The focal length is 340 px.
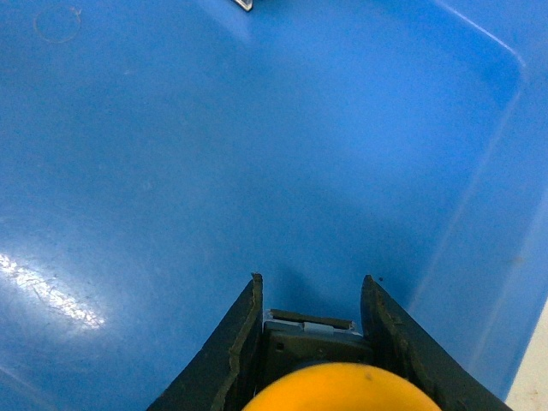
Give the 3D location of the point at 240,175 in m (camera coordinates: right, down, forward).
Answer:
(-0.014, -0.015, 0.127)

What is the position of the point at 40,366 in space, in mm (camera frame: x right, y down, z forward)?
(-73, 46, 106)

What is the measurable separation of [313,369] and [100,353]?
0.254 ft

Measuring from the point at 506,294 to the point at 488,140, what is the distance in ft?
0.225

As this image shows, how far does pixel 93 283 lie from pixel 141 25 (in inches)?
4.03

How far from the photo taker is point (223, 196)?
0.410 ft

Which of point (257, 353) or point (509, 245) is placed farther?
point (509, 245)

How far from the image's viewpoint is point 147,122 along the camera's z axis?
127 mm

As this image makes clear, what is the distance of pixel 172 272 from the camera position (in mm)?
117

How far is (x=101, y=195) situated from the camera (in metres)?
0.120

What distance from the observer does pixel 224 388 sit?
0.063 meters

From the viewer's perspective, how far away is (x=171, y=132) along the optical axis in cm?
12.7

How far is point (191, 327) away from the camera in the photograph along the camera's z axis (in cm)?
11.4

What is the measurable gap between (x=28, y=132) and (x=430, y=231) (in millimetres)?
153

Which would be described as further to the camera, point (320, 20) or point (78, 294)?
point (320, 20)

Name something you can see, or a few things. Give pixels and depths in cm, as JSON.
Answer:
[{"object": "yellow button", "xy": [335, 392], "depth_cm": 6.0}]

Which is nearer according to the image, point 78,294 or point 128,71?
point 78,294

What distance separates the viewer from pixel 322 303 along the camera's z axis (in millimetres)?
120
